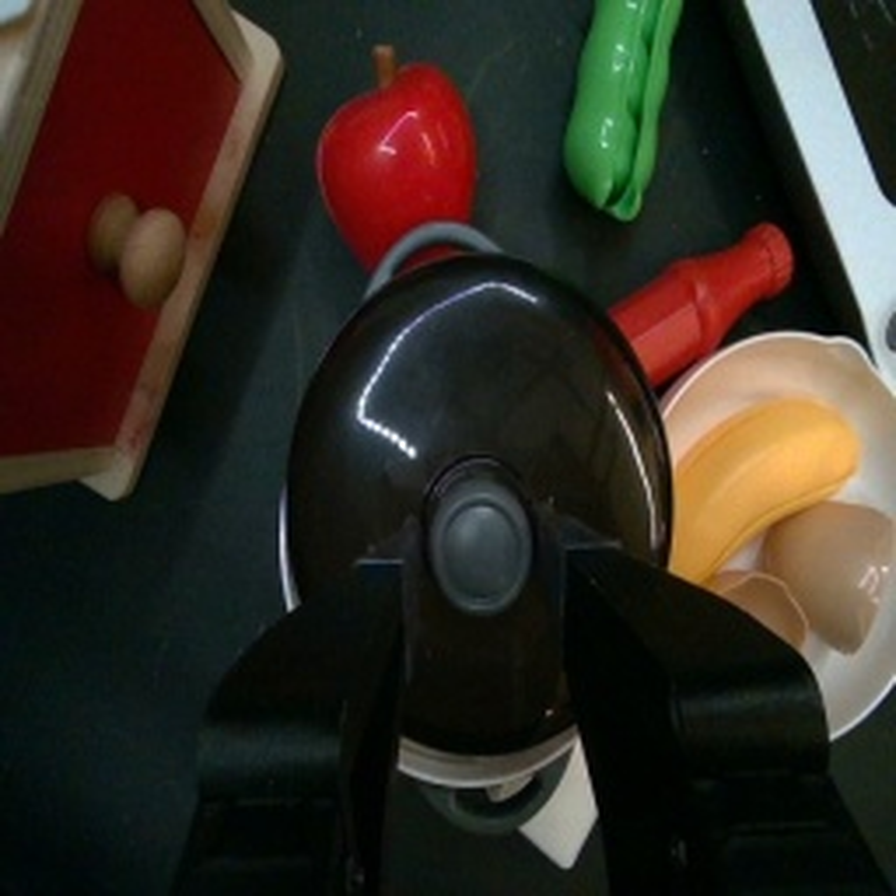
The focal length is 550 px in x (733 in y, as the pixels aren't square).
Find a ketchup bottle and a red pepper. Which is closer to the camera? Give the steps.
Ketchup bottle: at (708, 299), depth: about 19.4 cm
Red pepper: at (397, 155), depth: about 17.2 cm
Comparison: 17.2 < 19.4
Closer: red pepper
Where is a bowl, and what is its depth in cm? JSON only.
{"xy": [813, 379], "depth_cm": 20.2}
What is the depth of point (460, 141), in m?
0.178
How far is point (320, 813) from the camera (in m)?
0.069
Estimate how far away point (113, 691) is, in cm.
22.2
